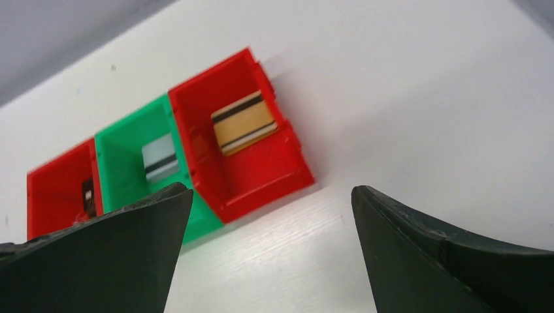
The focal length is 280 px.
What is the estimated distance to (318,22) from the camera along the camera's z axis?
0.421 m

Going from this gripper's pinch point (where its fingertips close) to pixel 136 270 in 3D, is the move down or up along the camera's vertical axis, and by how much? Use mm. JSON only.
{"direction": "down", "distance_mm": 20}

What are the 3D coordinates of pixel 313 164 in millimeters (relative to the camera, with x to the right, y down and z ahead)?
(49, 12, 356)

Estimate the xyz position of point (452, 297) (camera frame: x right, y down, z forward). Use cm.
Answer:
(4.2, 3.4, 6.6)

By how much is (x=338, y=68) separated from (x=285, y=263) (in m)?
0.264

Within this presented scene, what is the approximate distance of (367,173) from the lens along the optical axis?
33.4 cm

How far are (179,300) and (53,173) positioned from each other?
252 mm

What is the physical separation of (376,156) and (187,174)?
0.222 metres

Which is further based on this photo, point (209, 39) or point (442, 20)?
point (209, 39)

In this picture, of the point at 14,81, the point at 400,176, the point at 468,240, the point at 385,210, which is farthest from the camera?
the point at 14,81

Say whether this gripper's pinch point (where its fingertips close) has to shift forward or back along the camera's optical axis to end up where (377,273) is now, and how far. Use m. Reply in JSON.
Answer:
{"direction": "back", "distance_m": 0.037}

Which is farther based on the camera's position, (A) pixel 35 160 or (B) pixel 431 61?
(A) pixel 35 160

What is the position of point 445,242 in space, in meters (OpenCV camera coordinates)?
(0.043, 0.022, 0.071)

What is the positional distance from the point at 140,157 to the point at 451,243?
431mm

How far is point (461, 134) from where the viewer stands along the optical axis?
31.7 cm

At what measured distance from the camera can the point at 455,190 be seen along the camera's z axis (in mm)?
301

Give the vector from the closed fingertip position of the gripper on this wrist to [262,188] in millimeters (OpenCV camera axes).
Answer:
(-11, 19, 166)

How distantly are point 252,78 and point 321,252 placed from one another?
233 mm

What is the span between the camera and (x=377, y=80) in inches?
14.40

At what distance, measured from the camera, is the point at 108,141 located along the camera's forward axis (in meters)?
0.379

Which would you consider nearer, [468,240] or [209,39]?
[468,240]

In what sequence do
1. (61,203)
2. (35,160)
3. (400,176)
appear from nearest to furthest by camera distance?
(400,176)
(61,203)
(35,160)

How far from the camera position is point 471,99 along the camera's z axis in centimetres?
32.5

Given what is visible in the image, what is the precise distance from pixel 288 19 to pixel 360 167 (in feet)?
0.858

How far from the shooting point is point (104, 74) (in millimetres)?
528

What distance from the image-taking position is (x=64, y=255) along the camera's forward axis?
60 millimetres

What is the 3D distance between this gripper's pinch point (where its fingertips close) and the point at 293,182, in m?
0.172
